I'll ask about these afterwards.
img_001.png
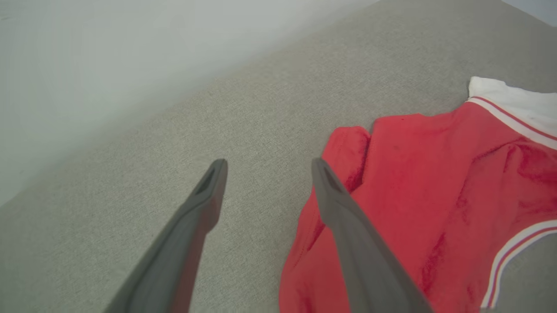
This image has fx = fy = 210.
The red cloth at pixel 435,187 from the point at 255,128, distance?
231 mm

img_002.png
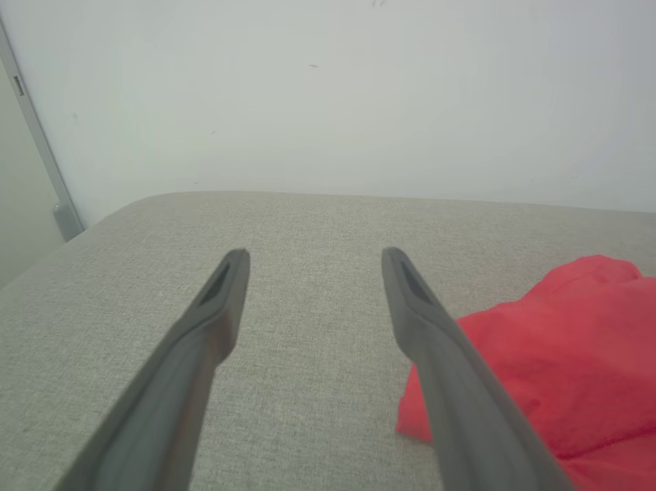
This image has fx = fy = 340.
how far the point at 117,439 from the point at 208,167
Estimated: 721 mm.

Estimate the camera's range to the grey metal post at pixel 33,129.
Estimated at 688 mm.

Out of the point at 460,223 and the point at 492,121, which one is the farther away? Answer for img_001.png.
My answer is the point at 492,121.

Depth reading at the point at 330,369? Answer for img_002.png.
Roughly 230 mm.

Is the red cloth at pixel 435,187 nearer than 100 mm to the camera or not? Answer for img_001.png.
No.

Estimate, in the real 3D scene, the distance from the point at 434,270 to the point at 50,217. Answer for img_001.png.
It comes to 475 mm.

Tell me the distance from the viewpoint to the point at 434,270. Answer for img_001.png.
191 mm.

